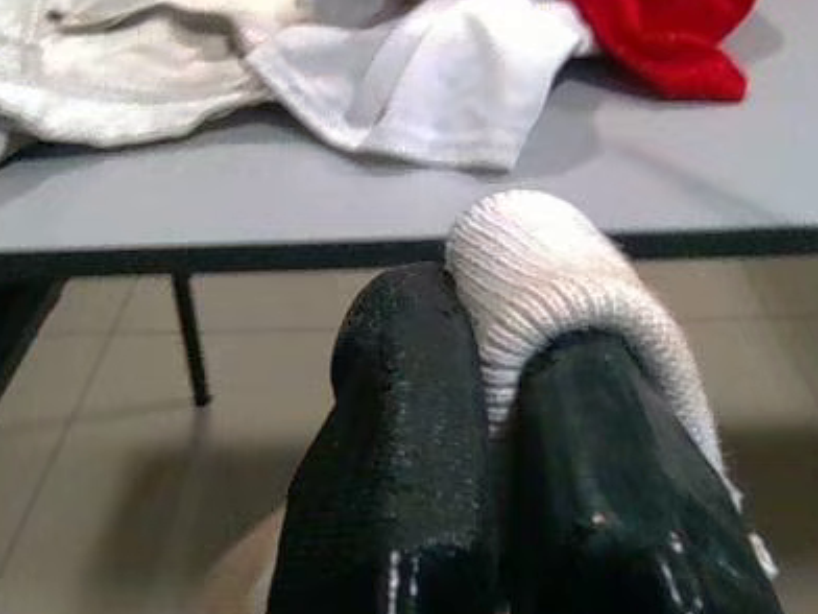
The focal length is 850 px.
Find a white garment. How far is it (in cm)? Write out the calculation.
Position in the image: (412, 67)
Edge pixels: (253, 52), (553, 75)
Apparent span = √((553 − 253)² + (75 − 52)²) = 301 px
Actual span ≈ 15.1 cm
Distance from the camera = focal length × actual span / apparent span = 850 × 15.1 / 301 = 42.6 cm
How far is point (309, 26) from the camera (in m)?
0.441
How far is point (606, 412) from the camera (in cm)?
6.5
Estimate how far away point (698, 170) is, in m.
0.374
